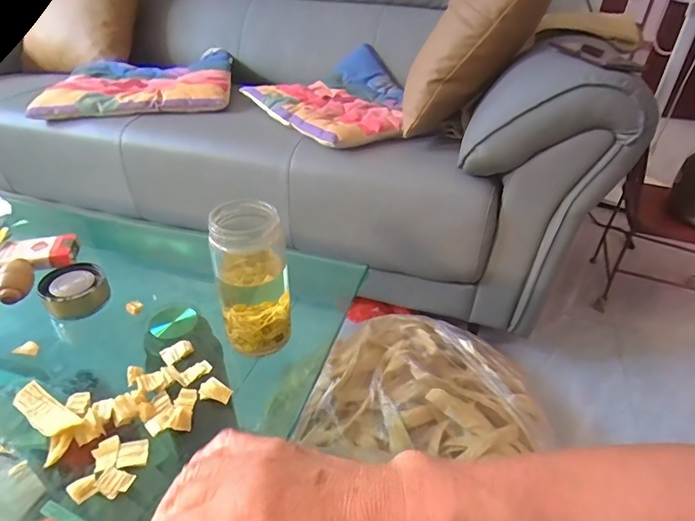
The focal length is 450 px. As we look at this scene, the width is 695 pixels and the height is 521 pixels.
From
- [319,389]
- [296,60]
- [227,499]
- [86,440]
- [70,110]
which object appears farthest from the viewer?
[296,60]

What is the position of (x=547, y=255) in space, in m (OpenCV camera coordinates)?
(0.390, -0.011, 0.869)

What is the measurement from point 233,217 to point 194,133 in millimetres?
677

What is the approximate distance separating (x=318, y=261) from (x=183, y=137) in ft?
1.837

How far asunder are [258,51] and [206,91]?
16.68 inches

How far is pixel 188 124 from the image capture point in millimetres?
1019

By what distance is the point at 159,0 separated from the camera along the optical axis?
132.3cm

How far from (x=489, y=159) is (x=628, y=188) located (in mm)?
764

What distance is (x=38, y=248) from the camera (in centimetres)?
59.1

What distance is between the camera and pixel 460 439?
722 millimetres

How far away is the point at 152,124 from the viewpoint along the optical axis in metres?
1.013

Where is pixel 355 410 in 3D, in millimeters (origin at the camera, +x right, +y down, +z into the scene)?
(15, 275, 816)

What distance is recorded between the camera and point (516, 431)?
746 millimetres

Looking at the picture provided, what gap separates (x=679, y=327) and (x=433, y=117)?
890mm

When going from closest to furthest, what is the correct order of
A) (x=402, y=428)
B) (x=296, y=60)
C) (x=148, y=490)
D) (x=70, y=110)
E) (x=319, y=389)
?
(x=148, y=490) < (x=402, y=428) < (x=319, y=389) < (x=70, y=110) < (x=296, y=60)

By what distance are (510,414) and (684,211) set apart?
0.762 meters

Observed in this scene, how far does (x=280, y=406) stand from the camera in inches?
32.29

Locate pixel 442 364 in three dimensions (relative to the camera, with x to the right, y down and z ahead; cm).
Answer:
(18.0, 19.6, 84.5)

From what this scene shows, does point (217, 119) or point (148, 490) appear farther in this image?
point (217, 119)

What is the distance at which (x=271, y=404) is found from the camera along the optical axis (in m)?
0.821

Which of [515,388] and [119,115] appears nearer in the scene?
[515,388]

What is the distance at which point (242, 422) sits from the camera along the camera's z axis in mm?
895

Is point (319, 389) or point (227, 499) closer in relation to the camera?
point (227, 499)
